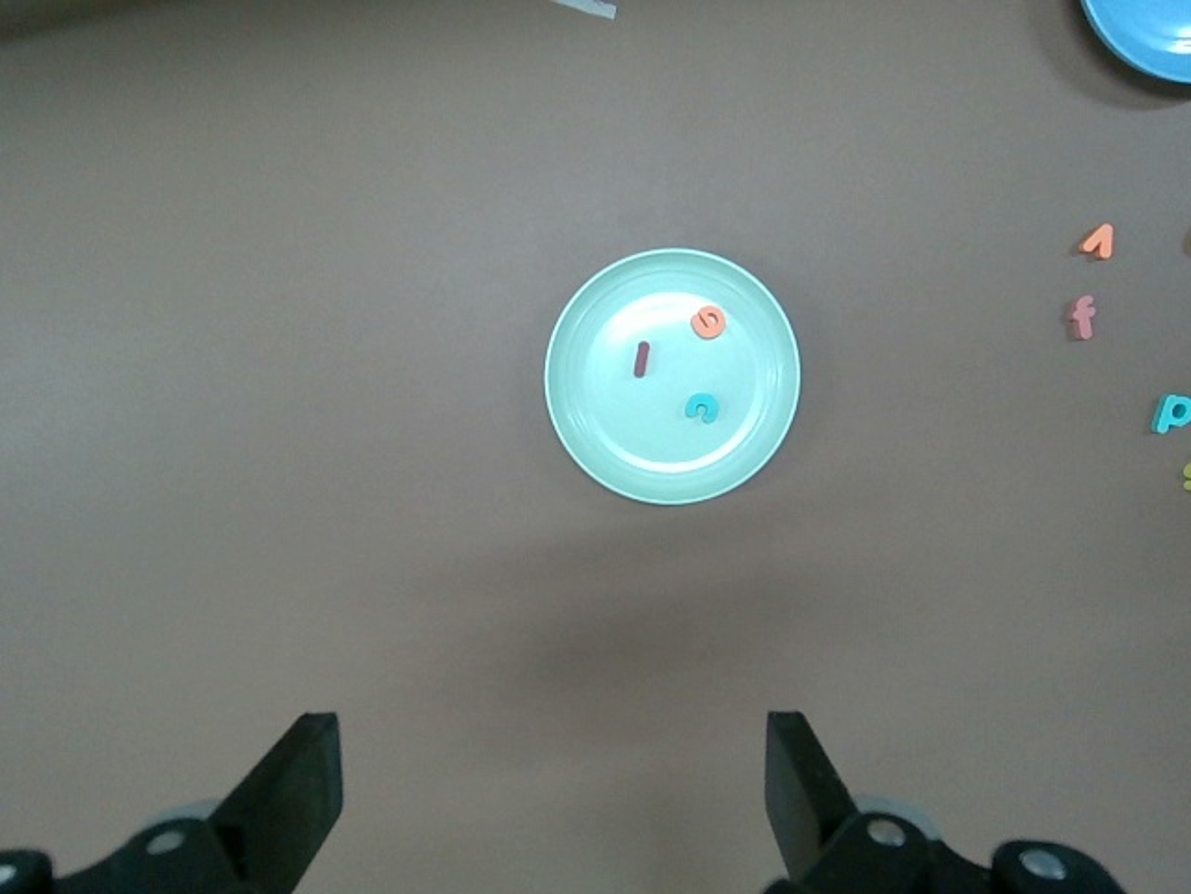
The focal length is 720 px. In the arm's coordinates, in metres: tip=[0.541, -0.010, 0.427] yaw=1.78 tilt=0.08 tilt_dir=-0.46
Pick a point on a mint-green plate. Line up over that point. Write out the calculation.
Mint-green plate: at (646, 436)
Spot straight below the gripper: (615, 453)
Error right in the image ≈ 0.025 m
Error up in the image ≈ 0.013 m
Image right, in the arm's axes = (cos(yaw), sin(yaw)) = (cos(1.78), sin(1.78)) = (-0.208, 0.978)
Image up, in the arm's axes = (-sin(yaw), cos(yaw)) = (-0.978, -0.208)
Move = error right × image right + error up × image up = 0.025 × (-0.208, 0.978) + 0.013 × (-0.978, -0.208) = (-0.018, 0.022) m
Target = tip + move = (0.541, -0.010) + (-0.018, 0.022) = (0.523, 0.012) m
Distance to move = √((-0.018)² + 0.022²) = 0.028 m
Lined up to begin with (within 0.02 m)? 0.028 ≥ 0.02, so no
